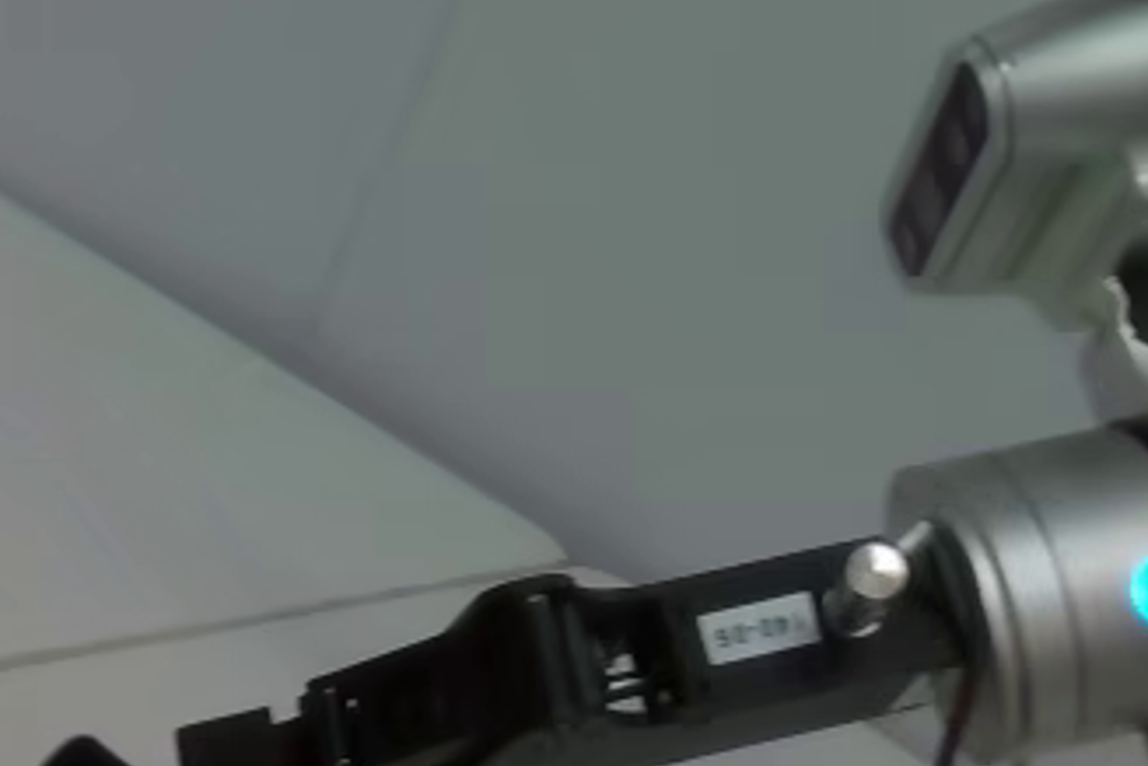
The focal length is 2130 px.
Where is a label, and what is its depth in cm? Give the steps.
Location: (754, 631)
Edges: (701, 643), (817, 616)
Apparent size = √((817 - 701)² + (643 - 616)²) = 119 px
Real size ≈ 2.2 cm
Depth = focal length · real size / apparent size = 2130 · 2.2 / 119 = 39.4 cm
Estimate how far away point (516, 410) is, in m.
0.969
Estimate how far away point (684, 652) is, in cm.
39.5
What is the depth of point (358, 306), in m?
1.009
